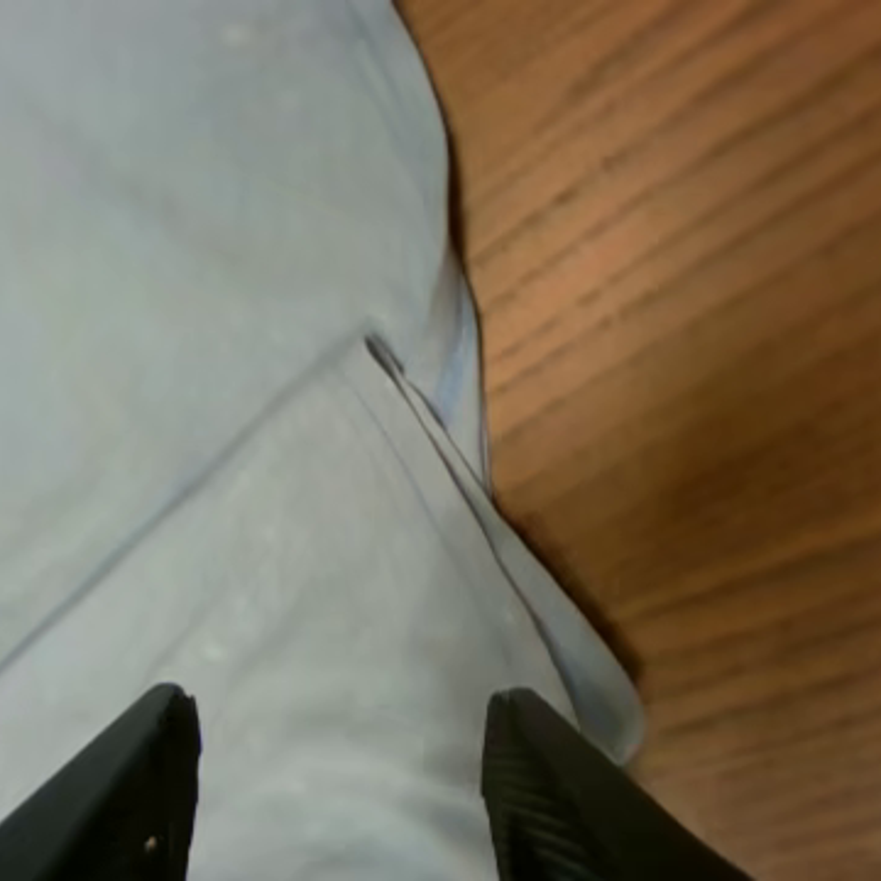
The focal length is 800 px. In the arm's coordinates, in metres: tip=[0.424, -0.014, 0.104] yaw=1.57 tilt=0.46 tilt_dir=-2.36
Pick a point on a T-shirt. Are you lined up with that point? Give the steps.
T-shirt: pixel (28, 449)
Going straight down, the gripper lands at: (485, 531)
Error right in the picture ≈ -0.143 m
Error up in the picture ≈ 0.013 m
Picture right, in the arm's axes = (cos(yaw), sin(yaw)) = (cos(1.57), sin(1.57)) = (0.001, 1.000)
Picture up, in the arm's axes = (-sin(yaw), cos(yaw)) = (-1.000, 0.001)
Move = error right · picture right + error up · picture up = -0.143 · (0.001, 1.000) + 0.013 · (-1.000, 0.001) = (-0.013, -0.143) m
Goal = tip + move = (0.424, -0.014) + (-0.013, -0.143) = (0.411, -0.157) m
Distance to move = √((-0.013)² + (-0.143)²) = 0.144 m
Lined up (within 0.02 m)? 0.144 ≥ 0.02, so no
